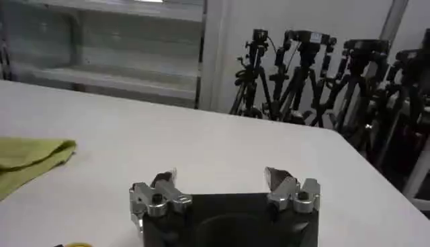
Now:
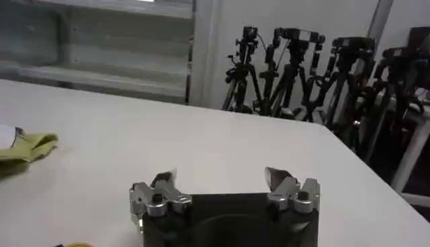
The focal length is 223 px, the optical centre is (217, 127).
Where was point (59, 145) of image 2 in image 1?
[78, 151]
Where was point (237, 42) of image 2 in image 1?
[247, 44]
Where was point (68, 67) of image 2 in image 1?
[81, 69]
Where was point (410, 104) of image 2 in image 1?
[424, 107]
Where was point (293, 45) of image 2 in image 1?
[304, 47]
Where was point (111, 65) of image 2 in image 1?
[122, 67]
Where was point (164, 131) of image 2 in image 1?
[176, 136]
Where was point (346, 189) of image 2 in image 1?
[359, 198]
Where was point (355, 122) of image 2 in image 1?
[367, 126]
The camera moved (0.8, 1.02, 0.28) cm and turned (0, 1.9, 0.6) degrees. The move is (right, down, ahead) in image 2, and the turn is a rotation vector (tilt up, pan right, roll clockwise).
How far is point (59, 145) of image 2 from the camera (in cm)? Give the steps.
Match in image 1: (78, 151)
Lens distortion: small
With the camera's turn undone = (78, 151) rotated by (0, -1.9, -0.6) degrees = (68, 153)
Parallax in x = 68 - 59 = 9 px, too small to triangulate
Depth by eye ~ 36.3 cm
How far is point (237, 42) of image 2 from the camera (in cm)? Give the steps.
Match in image 1: (247, 44)
Lens distortion: small
With the camera's turn undone = (247, 44) rotated by (0, -1.9, -0.6) degrees = (239, 44)
Parallax in x = 239 - 237 = 2 px, too small to triangulate
Depth by eye ~ 117.1 cm
